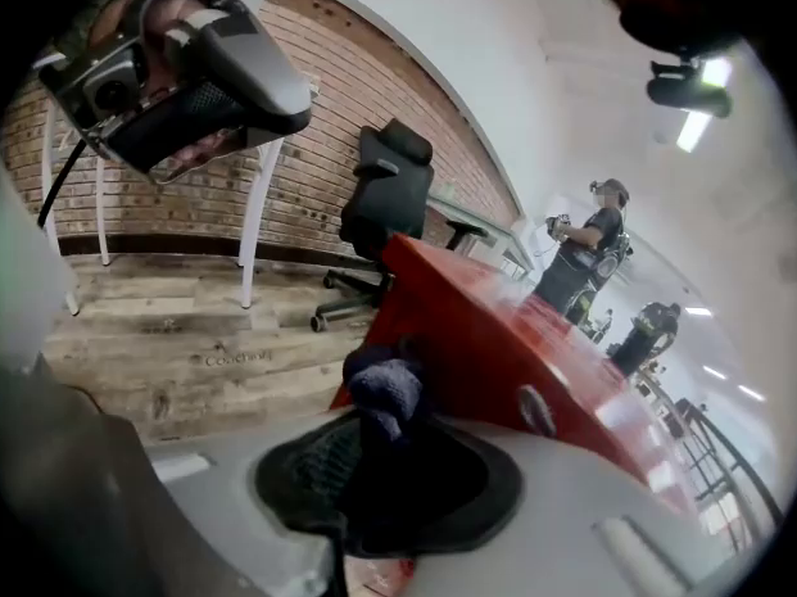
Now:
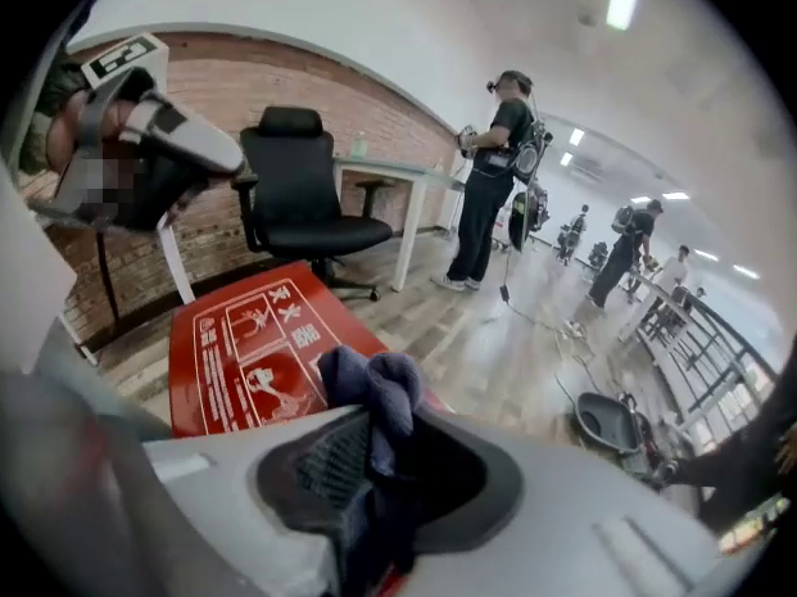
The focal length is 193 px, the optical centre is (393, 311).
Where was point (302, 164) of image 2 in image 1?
[404, 183]
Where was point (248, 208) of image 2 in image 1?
[361, 196]
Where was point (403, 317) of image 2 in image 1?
hidden
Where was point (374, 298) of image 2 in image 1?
hidden
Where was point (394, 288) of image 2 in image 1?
hidden
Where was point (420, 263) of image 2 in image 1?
hidden
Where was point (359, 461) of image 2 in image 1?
on the gripper
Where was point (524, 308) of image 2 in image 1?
hidden
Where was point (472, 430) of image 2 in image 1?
on the gripper
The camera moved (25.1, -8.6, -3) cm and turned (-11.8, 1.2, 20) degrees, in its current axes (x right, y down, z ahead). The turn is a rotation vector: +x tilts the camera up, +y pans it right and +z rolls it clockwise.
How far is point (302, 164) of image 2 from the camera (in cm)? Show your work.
In image 1: (404, 183)
Lens distortion: too large to triangulate
Estimated depth ~ 83.1 cm
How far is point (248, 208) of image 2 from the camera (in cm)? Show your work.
In image 1: (361, 196)
Lens distortion: too large to triangulate
Estimated depth ~ 56.2 cm
